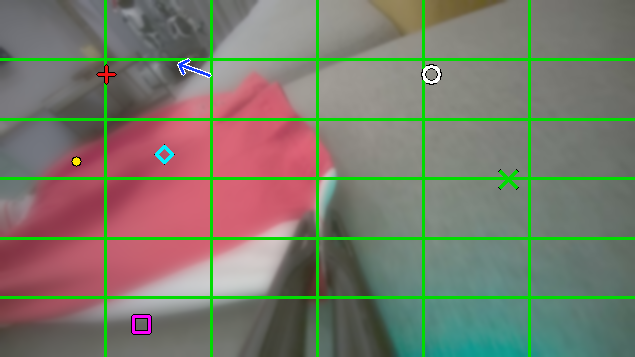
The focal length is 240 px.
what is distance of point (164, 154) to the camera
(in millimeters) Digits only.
199
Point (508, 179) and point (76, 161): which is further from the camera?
point (76, 161)
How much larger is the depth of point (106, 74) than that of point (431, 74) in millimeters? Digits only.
1485
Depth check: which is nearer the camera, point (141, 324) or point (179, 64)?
point (141, 324)
